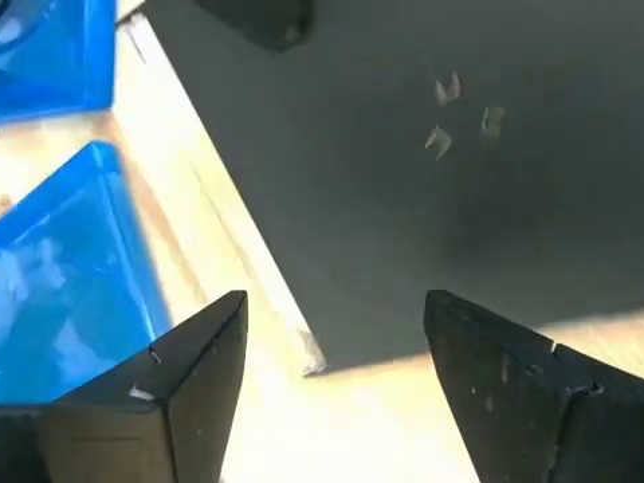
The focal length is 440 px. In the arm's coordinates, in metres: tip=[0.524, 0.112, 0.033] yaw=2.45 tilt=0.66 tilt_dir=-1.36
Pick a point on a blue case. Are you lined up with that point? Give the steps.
Blue case: at (63, 309)
Going straight down, the gripper lands at: (397, 303)
Error right in the image ~ -0.168 m
Error up in the image ~ -0.012 m
Image right, in the arm's axes = (cos(yaw), sin(yaw)) = (cos(2.45), sin(2.45)) = (-0.770, 0.638)
Image up, in the arm's axes = (-sin(yaw), cos(yaw)) = (-0.638, -0.770)
Move = error right * image right + error up * image up = -0.168 * (-0.770, 0.638) + (-0.012) * (-0.638, -0.770) = (0.137, -0.098) m
Target = tip + move = (0.524, 0.112) + (0.137, -0.098) = (0.661, 0.014) m
Distance to move = sqrt(0.137**2 + (-0.098)**2) = 0.168 m
Lined up (within 0.02 m)? 0.168 >= 0.02, so no
